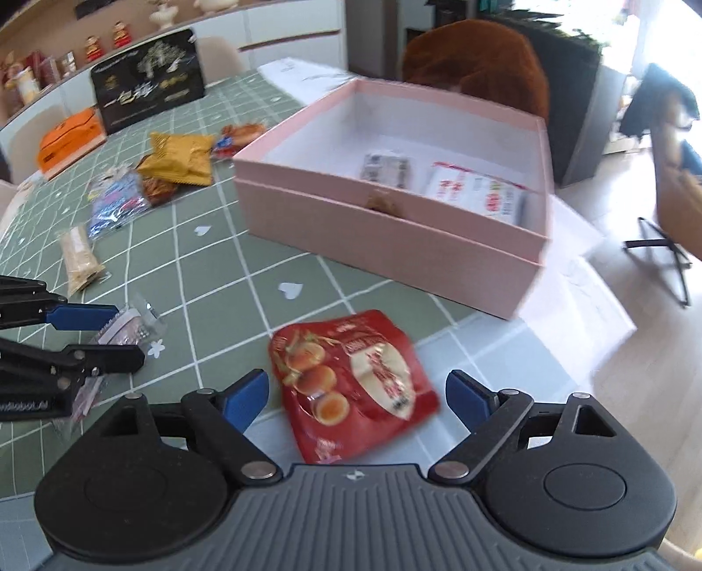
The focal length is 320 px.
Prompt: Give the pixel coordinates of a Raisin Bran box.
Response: There isn't a Raisin Bran box in this view.

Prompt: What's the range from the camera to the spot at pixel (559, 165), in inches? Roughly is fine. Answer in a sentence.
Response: It's about 63 inches away.

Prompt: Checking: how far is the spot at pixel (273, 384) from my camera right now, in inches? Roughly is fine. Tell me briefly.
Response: Close to 7 inches.

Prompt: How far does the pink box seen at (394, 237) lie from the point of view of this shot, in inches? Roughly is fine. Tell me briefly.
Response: Around 7 inches.

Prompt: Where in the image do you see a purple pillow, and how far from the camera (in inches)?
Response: I can't answer that: there isn't a purple pillow in the photo.

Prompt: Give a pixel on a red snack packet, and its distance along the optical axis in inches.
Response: (352, 384), 5 inches

